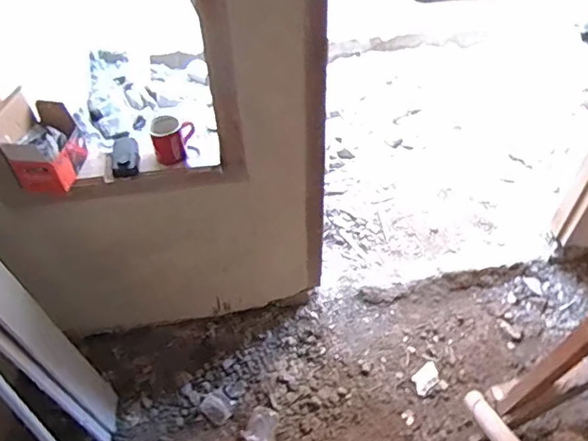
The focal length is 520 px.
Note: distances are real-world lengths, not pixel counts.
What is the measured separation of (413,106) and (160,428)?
1.694 m

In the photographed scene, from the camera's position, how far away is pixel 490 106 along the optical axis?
2365 millimetres

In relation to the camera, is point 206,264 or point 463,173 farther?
point 463,173

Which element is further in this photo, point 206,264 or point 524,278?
point 524,278

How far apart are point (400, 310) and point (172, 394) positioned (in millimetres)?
697

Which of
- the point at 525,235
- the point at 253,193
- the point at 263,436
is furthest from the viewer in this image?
the point at 525,235

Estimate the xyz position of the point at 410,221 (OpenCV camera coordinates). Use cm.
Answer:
(43.4, 0.2, 187.7)

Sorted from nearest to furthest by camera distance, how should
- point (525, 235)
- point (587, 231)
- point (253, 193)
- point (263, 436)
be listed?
1. point (253, 193)
2. point (263, 436)
3. point (587, 231)
4. point (525, 235)

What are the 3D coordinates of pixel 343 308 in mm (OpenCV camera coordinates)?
(155, 269, 1568)

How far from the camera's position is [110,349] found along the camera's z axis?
1437mm

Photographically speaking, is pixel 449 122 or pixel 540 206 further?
pixel 449 122

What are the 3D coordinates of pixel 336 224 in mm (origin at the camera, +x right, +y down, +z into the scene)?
(156, 14, 1868)

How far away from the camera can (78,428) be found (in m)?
1.218

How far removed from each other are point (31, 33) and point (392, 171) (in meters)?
1.600

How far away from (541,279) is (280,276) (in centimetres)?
85.1

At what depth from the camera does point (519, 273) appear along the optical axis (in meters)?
1.615

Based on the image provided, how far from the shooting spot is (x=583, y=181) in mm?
1421

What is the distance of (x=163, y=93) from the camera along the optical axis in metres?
2.348

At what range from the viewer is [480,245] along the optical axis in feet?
5.834

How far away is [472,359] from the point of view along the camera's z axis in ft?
4.840

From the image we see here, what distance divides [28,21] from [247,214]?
1.618 meters

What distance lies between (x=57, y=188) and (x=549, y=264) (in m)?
1.434

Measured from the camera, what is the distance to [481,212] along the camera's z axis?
1.889 metres
